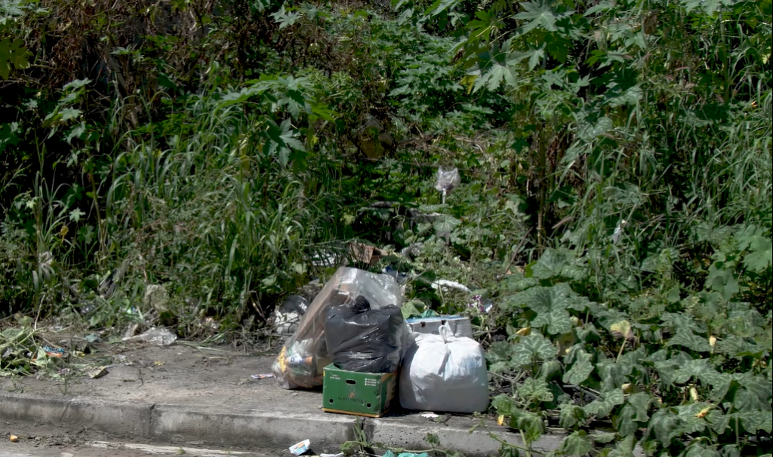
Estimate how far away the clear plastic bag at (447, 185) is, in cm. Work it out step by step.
Endpoints: (449, 170), (444, 203)
True span ≈ 28.6 cm
Apparent span = √((449 - 444)² + (203 - 170)²) = 33 px
Focal length ≈ 760 px
Depth = focal length · true span / apparent span = 760 · 28.6 / 33 = 658.7 cm
